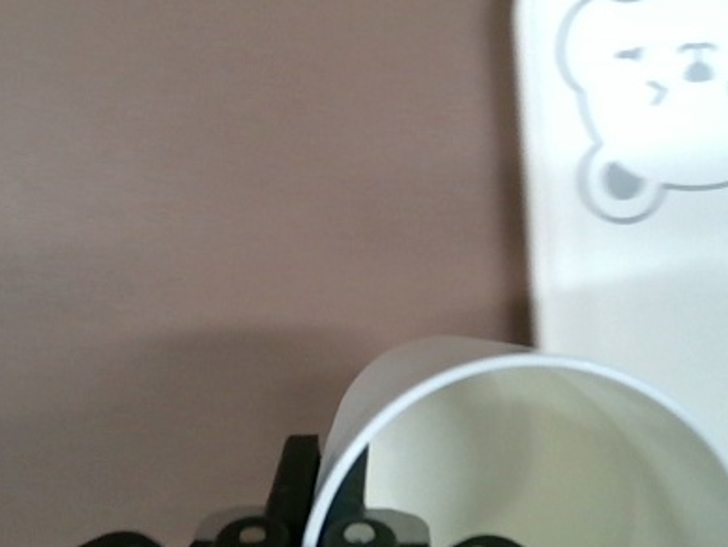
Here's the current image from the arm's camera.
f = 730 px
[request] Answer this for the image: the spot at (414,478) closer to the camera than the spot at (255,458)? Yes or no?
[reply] Yes
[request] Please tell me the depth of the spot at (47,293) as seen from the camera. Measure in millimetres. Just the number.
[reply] 246
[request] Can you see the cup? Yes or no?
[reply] Yes
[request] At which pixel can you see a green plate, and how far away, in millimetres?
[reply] Can't see any green plate
